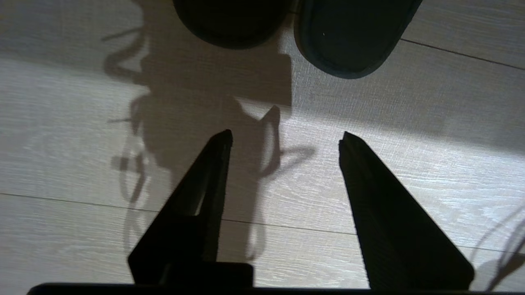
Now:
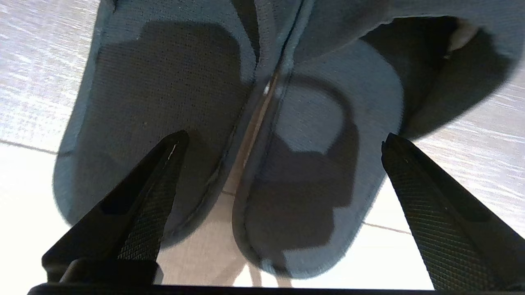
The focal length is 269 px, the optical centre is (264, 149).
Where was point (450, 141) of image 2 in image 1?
out of view
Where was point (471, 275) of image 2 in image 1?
on the gripper
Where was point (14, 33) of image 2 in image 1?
out of view
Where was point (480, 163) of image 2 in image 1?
out of view
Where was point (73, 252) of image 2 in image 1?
on the gripper
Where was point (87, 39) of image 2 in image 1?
out of view
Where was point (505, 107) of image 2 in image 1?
out of view
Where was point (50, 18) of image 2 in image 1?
out of view
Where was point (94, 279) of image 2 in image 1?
on the gripper
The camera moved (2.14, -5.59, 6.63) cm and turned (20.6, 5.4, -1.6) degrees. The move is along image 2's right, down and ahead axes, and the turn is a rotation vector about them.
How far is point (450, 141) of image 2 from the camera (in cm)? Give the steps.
In image 1: out of view, so can't triangulate
Depth ~ 17.6 cm
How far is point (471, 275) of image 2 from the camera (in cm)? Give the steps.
In image 1: it moves with the camera, so can't triangulate
Depth ~ 7.2 cm
